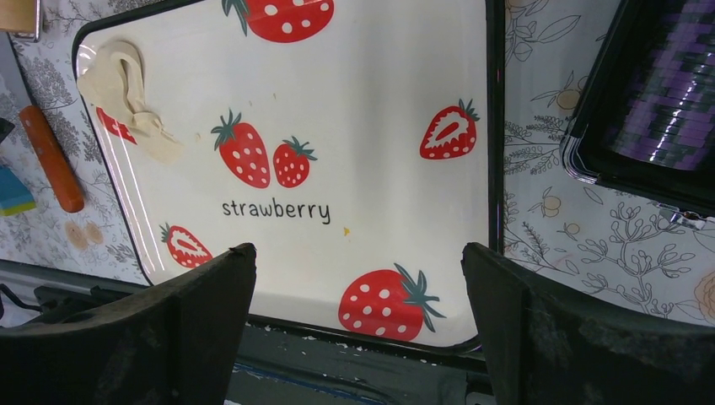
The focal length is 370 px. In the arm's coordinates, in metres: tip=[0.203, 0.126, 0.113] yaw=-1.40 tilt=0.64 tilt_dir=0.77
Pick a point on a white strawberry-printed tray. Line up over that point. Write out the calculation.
White strawberry-printed tray: pixel (316, 96)
Where the gripper would land: (424, 181)
Error right in the picture ≈ -0.079 m
Error up in the picture ≈ 0.053 m
Picture right, in the arm's axes = (cos(yaw), sin(yaw)) = (cos(-1.40), sin(-1.40)) = (0.170, -0.985)
Picture up, in the arm's axes = (-sin(yaw), cos(yaw)) = (0.985, 0.170)
Move = error right · picture right + error up · picture up = -0.079 · (0.170, -0.985) + 0.053 · (0.985, 0.170) = (0.039, 0.087) m
New position = tip + move = (0.203, 0.126) + (0.039, 0.087) = (0.242, 0.213) m
Distance to move = √(0.039² + 0.087²) = 0.095 m
Lined up already (within 0.02 m)? 0.095 ≥ 0.02, so no
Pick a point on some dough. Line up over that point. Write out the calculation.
Dough: pixel (110, 84)
Where the gripper would land: (424, 181)
Error right in the picture ≈ -0.276 m
Error up in the picture ≈ 0.062 m
Picture right, in the arm's axes = (cos(yaw), sin(yaw)) = (cos(-1.40), sin(-1.40)) = (0.170, -0.985)
Picture up, in the arm's axes = (-sin(yaw), cos(yaw)) = (0.985, 0.170)
Move = error right · picture right + error up · picture up = -0.276 · (0.170, -0.985) + 0.062 · (0.985, 0.170) = (0.014, 0.282) m
New position = tip + move = (0.203, 0.126) + (0.014, 0.282) = (0.217, 0.408) m
Distance to move = √(0.014² + 0.282²) = 0.282 m
Lined up already (within 0.02 m)? 0.282 ≥ 0.02, so no
